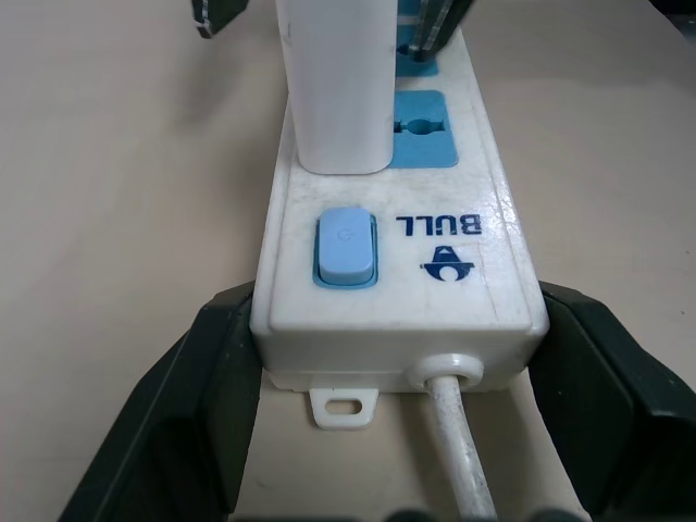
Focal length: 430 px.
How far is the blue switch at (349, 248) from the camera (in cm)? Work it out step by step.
Physical span ≈ 1.3 cm
Opposite edges: (314, 248), (376, 248)
Span in the image = 376 − 314 = 62 px
Depth = focal length × physical span / span in the image = 430 × 1.3 / 62 = 9.0 cm
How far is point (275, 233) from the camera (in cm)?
9.5
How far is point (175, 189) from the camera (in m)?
0.141
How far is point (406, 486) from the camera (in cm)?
9.3
